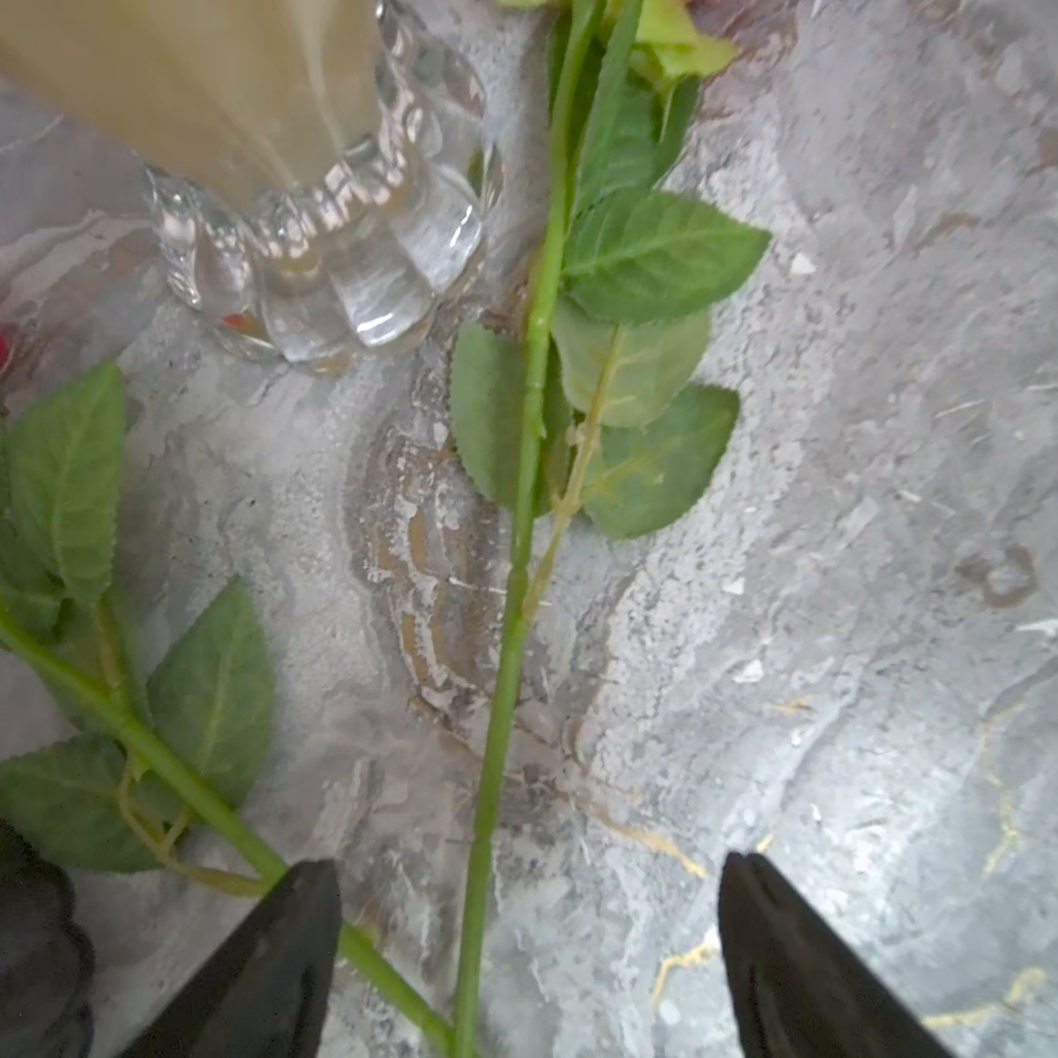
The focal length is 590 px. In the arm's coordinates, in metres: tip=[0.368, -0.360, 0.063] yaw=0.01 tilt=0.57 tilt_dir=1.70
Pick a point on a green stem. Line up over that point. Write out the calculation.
Green stem: pixel (546, 277)
Where the gripper would land: (544, 784)
Error right in the picture ~ 0.002 m
Error up in the picture ~ 0.109 m
Picture right, in the arm's axes = (cos(yaw), sin(yaw)) = (cos(0.01), sin(0.01)) = (1.000, 0.010)
Picture up, in the arm's axes = (-sin(yaw), cos(yaw)) = (-0.010, 1.000)
Move = error right * picture right + error up * picture up = 0.002 * (1.000, 0.010) + 0.109 * (-0.010, 1.000) = (0.001, 0.109) m
New position = tip + move = (0.368, -0.360) + (0.001, 0.109) = (0.369, -0.251) m
Distance to move = sqrt(0.001**2 + 0.109**2) = 0.109 m
Already lined up (within 0.02 m)? 0.109 >= 0.02, so no
